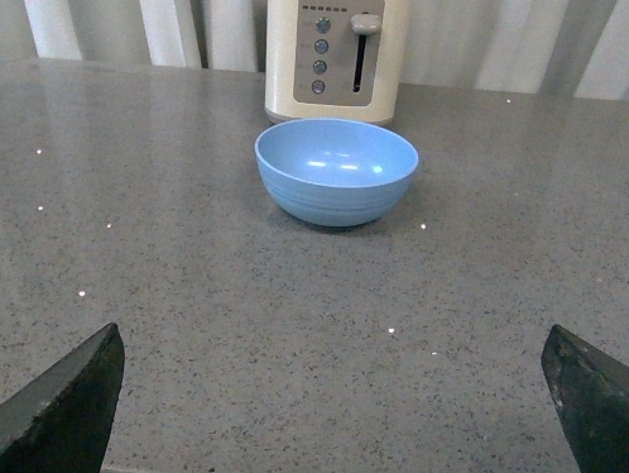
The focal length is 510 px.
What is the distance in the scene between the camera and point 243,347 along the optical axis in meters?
0.296

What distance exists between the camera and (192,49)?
0.789m

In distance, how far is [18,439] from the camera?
0.213 feet

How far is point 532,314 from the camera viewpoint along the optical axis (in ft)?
1.126

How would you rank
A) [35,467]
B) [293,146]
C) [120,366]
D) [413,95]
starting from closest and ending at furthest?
[35,467]
[120,366]
[293,146]
[413,95]

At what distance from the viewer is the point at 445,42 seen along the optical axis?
776mm

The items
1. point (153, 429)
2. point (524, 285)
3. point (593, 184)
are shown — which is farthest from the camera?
point (593, 184)

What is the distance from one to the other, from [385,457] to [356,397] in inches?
1.43

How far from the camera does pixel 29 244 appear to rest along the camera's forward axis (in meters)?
0.368

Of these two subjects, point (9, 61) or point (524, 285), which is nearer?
point (524, 285)

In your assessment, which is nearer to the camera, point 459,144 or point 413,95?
point 459,144

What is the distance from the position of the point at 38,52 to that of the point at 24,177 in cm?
47.6

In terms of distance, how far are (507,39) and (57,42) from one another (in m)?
0.704

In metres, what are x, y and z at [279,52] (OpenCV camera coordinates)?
(-0.037, -0.192, 0.525)

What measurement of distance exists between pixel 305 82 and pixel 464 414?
0.379 m

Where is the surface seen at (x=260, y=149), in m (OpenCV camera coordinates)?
(-0.045, -0.072, 0.418)

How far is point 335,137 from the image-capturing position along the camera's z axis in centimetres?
47.2

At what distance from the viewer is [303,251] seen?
1.271 ft

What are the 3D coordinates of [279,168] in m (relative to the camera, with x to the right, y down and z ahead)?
(-0.031, -0.060, 0.447)

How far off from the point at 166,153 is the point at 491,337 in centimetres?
36.8

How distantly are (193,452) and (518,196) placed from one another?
384 mm

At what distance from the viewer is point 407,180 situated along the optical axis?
0.385m

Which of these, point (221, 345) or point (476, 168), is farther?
point (476, 168)
